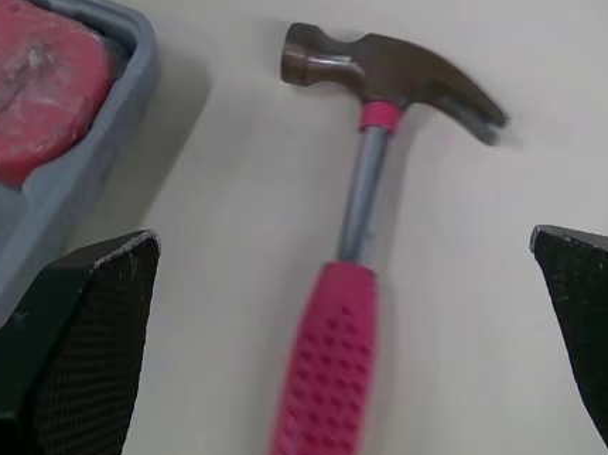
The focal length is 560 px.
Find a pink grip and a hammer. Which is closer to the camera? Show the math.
Pink grip: at (332, 356), depth ≈ 13.9 cm
Hammer: at (389, 74), depth ≈ 17.4 cm
Comparison: 13.9 < 17.4
Answer: pink grip
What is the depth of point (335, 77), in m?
0.18
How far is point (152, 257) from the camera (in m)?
0.10
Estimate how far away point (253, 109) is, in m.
0.18
